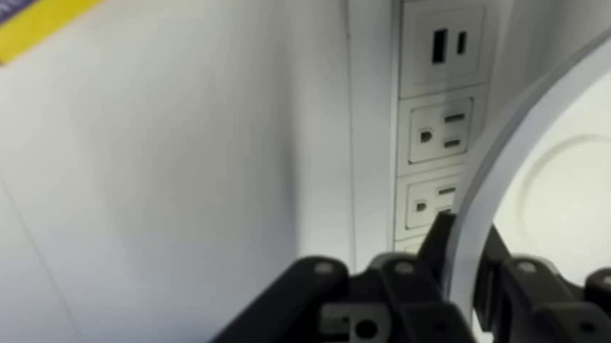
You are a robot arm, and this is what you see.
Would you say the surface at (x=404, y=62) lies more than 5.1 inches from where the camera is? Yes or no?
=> Yes.
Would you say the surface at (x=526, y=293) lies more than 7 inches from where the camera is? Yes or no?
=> No.
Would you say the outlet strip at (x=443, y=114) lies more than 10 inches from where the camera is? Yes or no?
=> No.
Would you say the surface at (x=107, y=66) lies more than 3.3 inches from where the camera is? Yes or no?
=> Yes.
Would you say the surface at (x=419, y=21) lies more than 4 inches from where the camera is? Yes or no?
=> Yes.
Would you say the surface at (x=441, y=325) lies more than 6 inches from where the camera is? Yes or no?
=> No.
